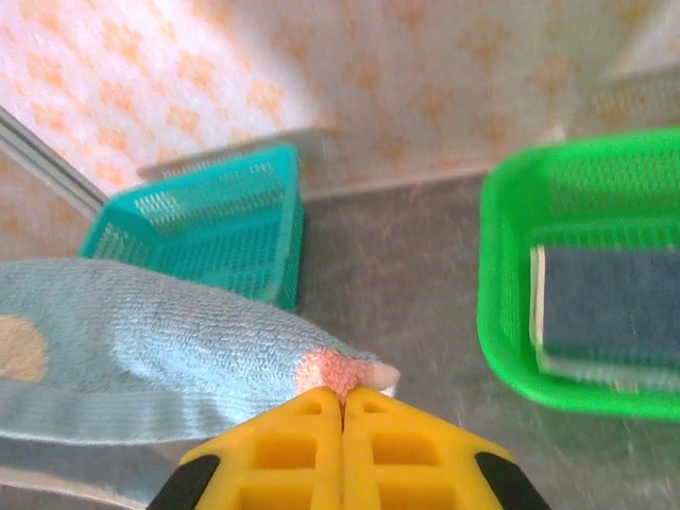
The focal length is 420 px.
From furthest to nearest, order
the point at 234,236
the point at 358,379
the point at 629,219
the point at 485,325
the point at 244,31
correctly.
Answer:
1. the point at 234,236
2. the point at 244,31
3. the point at 629,219
4. the point at 485,325
5. the point at 358,379

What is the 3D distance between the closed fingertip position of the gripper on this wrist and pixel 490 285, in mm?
297

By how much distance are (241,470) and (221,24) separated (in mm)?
538

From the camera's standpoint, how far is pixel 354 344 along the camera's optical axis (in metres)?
0.484

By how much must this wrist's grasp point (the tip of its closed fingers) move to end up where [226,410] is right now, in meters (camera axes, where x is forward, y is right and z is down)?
(0.024, -0.034, 0.010)

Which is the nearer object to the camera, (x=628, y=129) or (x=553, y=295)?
(x=553, y=295)

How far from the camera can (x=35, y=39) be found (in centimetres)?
53.4

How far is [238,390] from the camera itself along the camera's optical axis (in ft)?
0.370

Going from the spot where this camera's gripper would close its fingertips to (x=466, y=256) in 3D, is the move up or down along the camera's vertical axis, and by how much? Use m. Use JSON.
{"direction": "up", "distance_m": 0.029}

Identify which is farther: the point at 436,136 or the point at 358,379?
the point at 436,136

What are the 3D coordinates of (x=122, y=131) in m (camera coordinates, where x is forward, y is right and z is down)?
(0.649, -0.349, -0.189)

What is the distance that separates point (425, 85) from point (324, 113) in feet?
0.462

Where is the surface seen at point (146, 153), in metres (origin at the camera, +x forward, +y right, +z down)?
(0.682, -0.328, -0.162)

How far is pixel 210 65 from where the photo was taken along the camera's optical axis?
533 mm

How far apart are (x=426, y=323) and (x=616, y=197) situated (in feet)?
0.781

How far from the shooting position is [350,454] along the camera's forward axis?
0.064 meters

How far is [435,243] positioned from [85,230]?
655mm

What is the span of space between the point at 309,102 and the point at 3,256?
537 millimetres

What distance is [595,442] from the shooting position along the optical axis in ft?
1.151

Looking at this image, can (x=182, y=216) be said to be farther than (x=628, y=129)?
Yes

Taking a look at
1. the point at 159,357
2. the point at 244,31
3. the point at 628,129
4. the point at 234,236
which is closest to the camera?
the point at 159,357

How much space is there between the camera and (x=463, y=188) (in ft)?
1.836

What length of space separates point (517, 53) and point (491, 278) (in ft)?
0.920

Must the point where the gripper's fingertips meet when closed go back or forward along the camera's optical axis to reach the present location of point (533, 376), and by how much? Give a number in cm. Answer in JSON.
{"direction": "forward", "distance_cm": 21.8}

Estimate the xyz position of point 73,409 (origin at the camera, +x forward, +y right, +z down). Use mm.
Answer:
(133, -88, 51)

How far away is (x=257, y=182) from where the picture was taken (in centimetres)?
61.9

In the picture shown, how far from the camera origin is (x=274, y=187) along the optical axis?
0.622m
